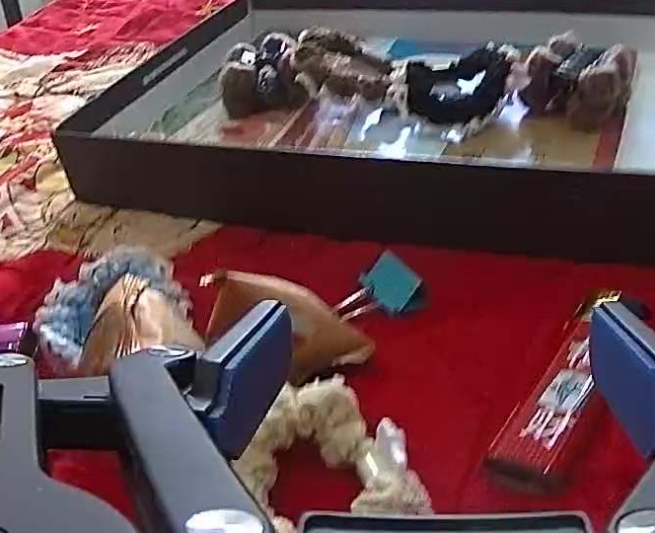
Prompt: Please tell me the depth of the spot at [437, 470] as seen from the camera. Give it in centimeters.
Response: ~21.4 cm

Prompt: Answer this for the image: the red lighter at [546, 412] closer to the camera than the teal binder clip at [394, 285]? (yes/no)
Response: yes

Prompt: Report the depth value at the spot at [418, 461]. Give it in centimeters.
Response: ~21.9 cm

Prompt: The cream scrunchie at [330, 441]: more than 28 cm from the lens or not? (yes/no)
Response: no

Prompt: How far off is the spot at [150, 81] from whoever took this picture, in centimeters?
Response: ~42.6 cm

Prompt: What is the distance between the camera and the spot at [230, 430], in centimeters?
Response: ~9.6 cm

